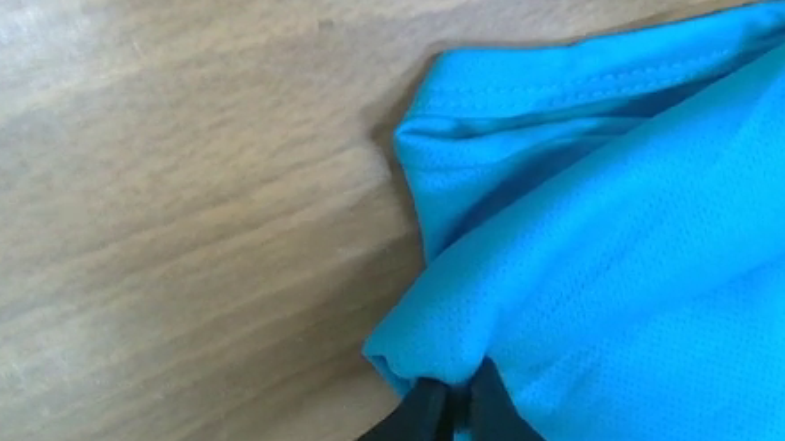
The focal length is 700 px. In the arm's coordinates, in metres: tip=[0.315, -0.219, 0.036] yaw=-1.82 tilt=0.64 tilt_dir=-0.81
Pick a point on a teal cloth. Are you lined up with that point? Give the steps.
Teal cloth: pixel (753, 242)
Where the gripper would land if lowered straight down: (431, 336)
Gap right in the image: about 0.066 m
Gap up in the image: about 0.025 m
Image right, in the arm's axes = (cos(yaw), sin(yaw)) = (cos(-1.82), sin(-1.82)) = (-0.247, -0.969)
Image up, in the arm's axes = (-sin(yaw), cos(yaw)) = (0.969, -0.247)
Move = gap right * image right + gap up * image up = 0.066 * (-0.247, -0.969) + 0.025 * (0.969, -0.247) = (0.008, -0.070) m
Target = tip + move = (0.315, -0.219) + (0.008, -0.070) = (0.323, -0.289) m
Length of the move = sqrt(0.008^2 + (-0.070)^2) = 0.070 m
Lined up (within 0.02 m)? 0.070 >= 0.02, so no
